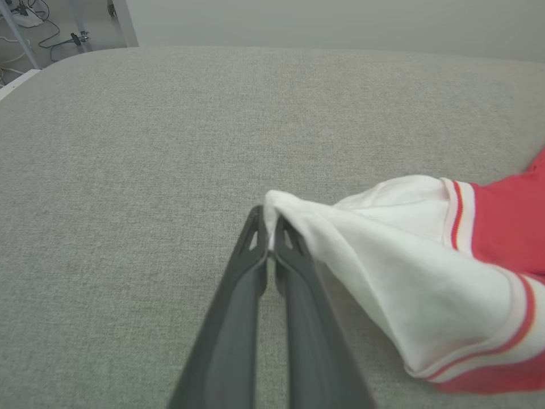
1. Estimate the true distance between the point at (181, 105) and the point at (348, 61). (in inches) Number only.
8.4
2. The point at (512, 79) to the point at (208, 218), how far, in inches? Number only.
15.4
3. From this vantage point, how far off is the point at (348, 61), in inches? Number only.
13.2
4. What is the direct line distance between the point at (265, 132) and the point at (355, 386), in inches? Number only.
8.2
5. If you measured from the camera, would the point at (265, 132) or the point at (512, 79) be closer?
point at (265, 132)
